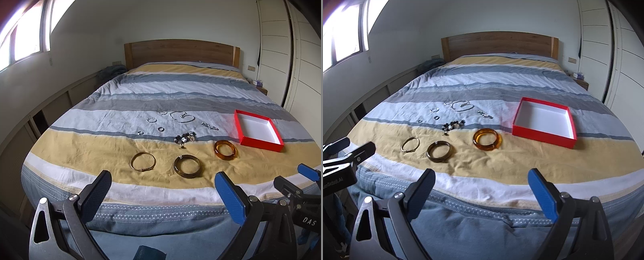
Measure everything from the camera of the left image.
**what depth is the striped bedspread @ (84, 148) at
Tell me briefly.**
About 37.1 centimetres from the camera.

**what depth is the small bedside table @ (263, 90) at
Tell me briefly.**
About 143.5 centimetres from the camera.

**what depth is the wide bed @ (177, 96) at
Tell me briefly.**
About 70.5 centimetres from the camera.

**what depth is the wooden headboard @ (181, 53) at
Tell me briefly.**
About 156.1 centimetres from the camera.

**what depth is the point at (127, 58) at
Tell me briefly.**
About 165.5 centimetres from the camera.

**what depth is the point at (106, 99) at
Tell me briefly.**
About 73.9 centimetres from the camera.

